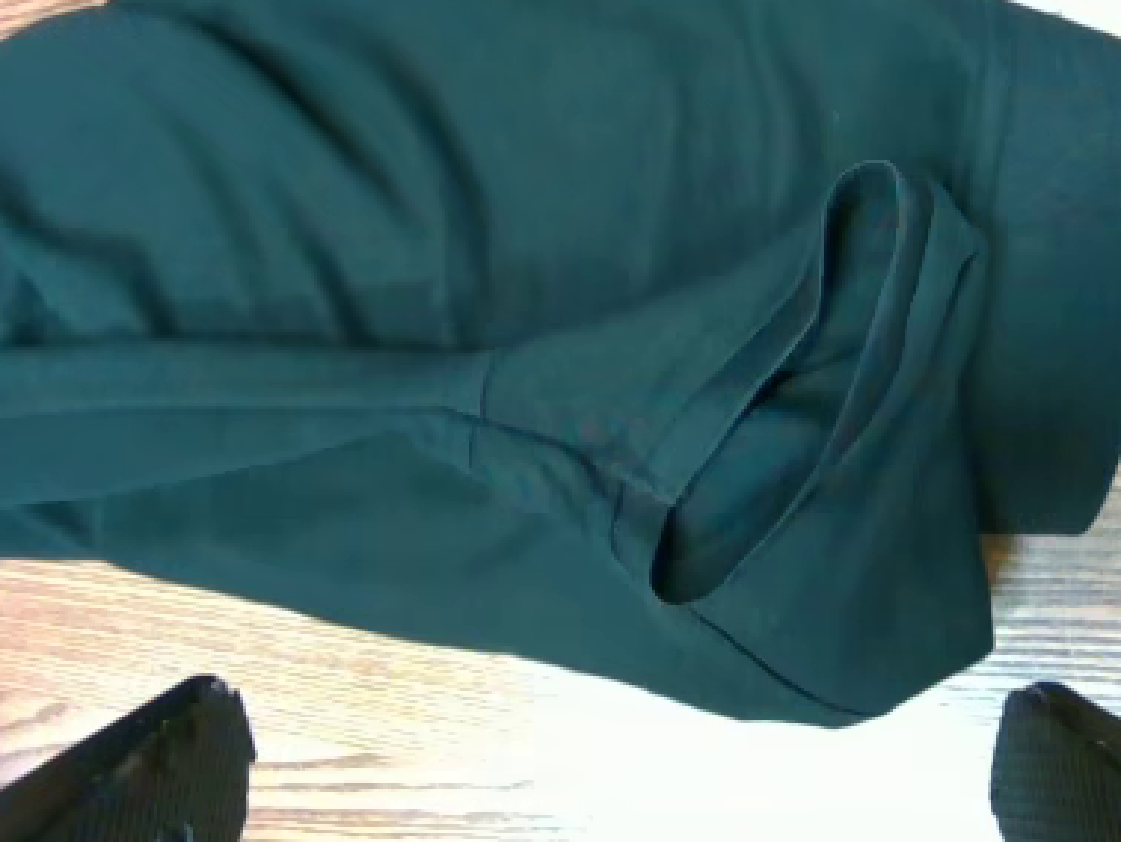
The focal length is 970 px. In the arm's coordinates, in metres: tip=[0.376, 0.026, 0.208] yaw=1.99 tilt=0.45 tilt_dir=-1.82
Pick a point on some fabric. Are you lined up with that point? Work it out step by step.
Fabric: pixel (505, 280)
Spot straight below the gripper: (855, 412)
Offset right in the image ~ -0.124 m
Offset up in the image ~ 0.030 m
Image right, in the arm's axes = (cos(yaw), sin(yaw)) = (cos(1.99), sin(1.99)) = (-0.407, 0.913)
Image up, in the arm's axes = (-sin(yaw), cos(yaw)) = (-0.913, -0.407)
Move = offset right * image right + offset up * image up = -0.124 * (-0.407, 0.913) + 0.030 * (-0.913, -0.407) = (0.023, -0.125) m
Target = tip + move = (0.376, 0.026) + (0.023, -0.125) = (0.399, -0.099) m
Distance to move = sqrt(0.023**2 + (-0.125)**2) = 0.127 m
Lined up (within 0.02 m)? 0.127 >= 0.02, so no
